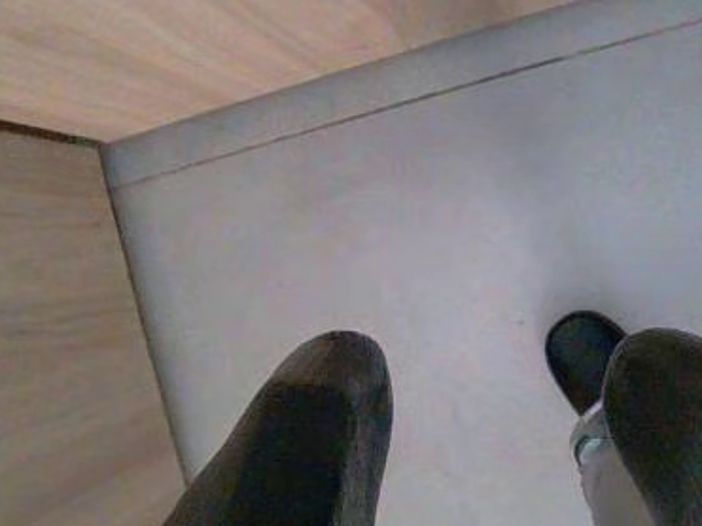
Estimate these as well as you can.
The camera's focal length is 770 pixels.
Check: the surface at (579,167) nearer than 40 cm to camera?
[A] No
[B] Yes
A
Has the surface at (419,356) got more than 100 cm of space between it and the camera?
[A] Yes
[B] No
B
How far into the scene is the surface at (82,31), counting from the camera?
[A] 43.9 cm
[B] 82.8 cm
A
